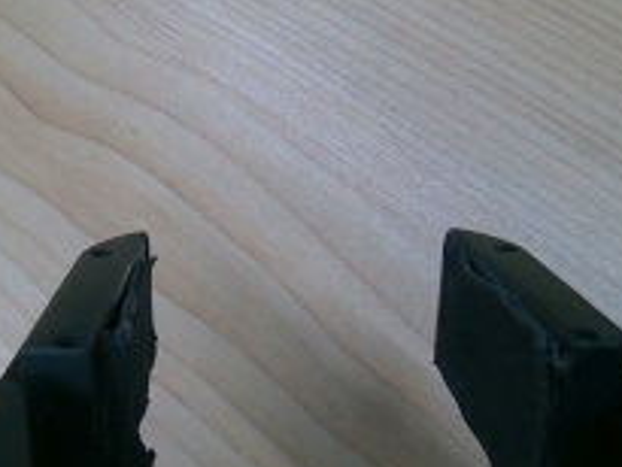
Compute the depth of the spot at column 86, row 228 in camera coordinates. 14 cm
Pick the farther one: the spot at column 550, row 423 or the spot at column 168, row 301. The spot at column 168, row 301
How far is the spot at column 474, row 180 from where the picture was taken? 14 cm
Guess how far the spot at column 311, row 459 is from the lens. 12 cm
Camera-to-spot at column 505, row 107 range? 15 cm
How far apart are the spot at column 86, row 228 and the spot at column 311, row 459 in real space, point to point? 7 cm
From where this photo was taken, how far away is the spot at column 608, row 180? 14 cm
